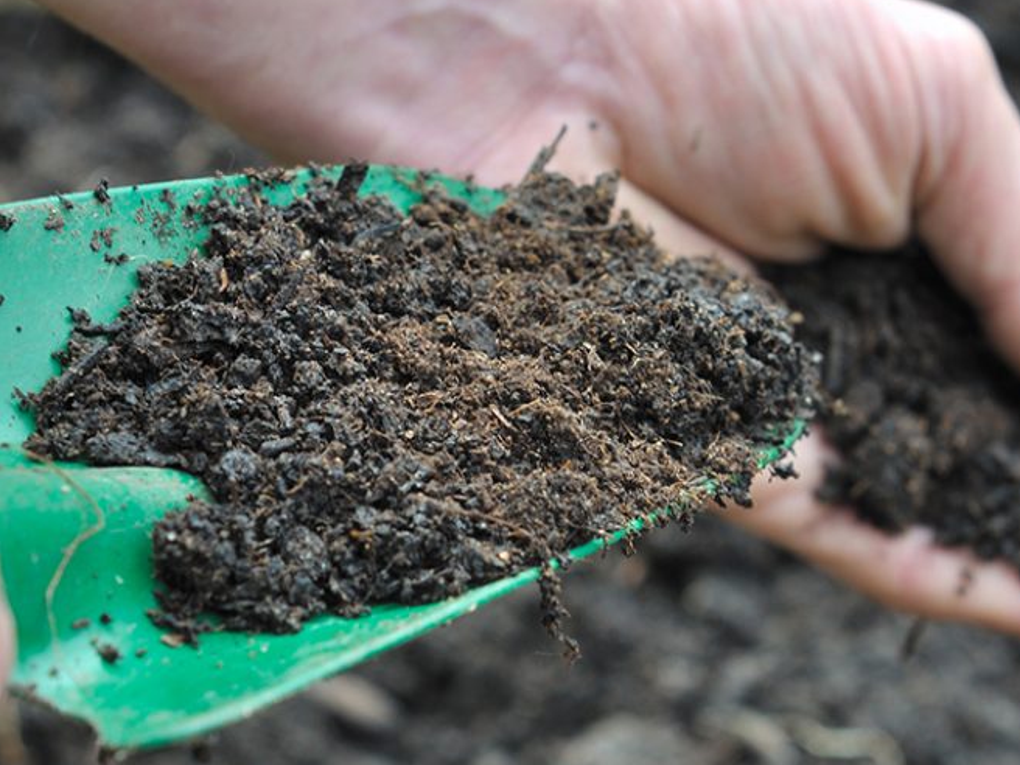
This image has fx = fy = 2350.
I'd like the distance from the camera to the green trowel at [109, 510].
357 mm
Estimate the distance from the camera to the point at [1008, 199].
471 mm
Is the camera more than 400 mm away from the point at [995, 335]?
Yes
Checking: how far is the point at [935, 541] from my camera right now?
486 mm
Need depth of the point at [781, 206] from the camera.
474 mm
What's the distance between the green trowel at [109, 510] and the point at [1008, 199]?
205 mm
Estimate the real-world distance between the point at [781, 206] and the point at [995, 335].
55 mm
